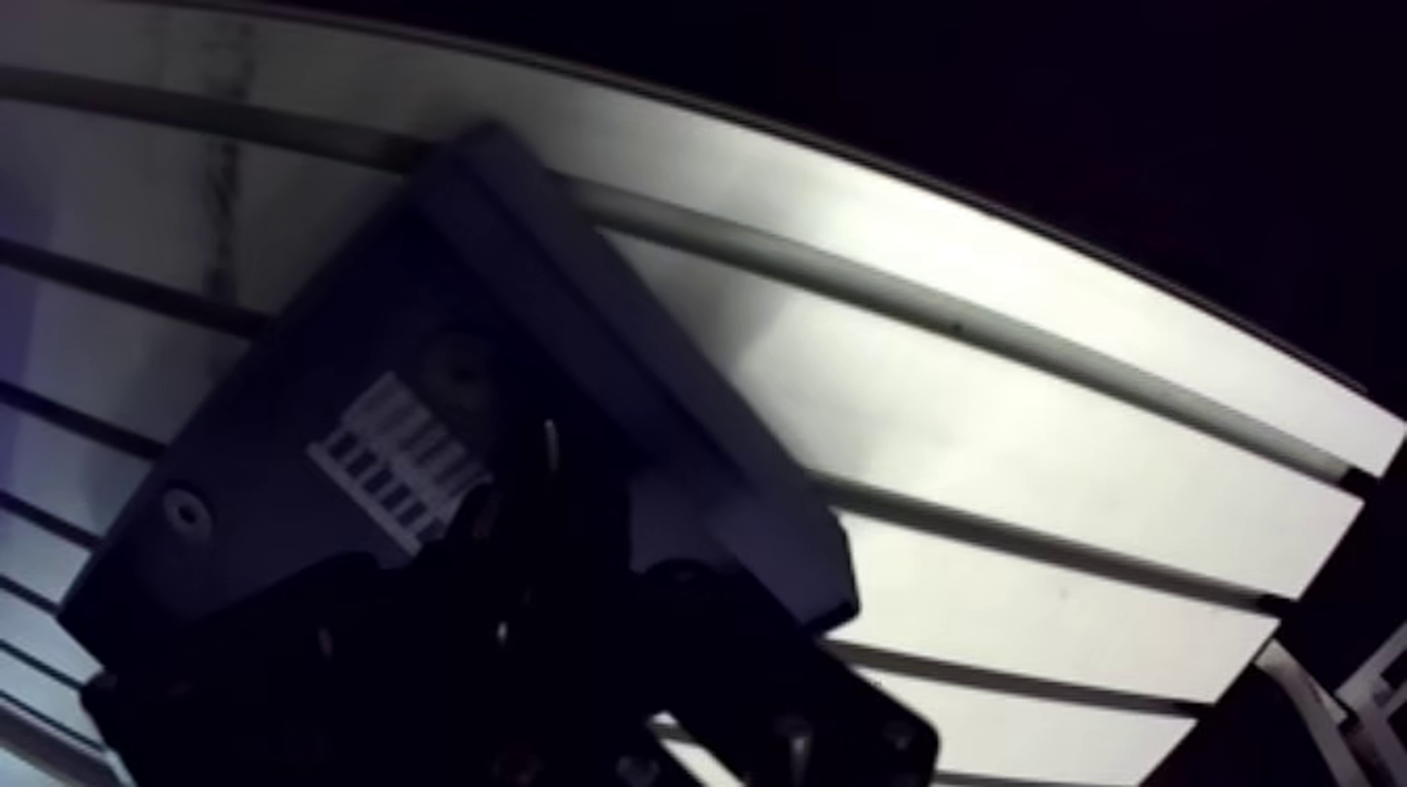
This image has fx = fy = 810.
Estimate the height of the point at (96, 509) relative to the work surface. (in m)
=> 0.000
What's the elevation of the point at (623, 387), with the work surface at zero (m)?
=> 0.029
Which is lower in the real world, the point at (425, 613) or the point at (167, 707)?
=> point at (425, 613)
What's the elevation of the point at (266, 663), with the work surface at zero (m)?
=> 0.087
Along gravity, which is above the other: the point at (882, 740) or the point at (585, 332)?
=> point at (882, 740)
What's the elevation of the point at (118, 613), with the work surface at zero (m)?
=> 0.016
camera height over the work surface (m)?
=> 0.159
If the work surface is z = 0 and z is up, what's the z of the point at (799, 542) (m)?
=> 0.029
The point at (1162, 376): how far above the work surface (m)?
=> 0.000
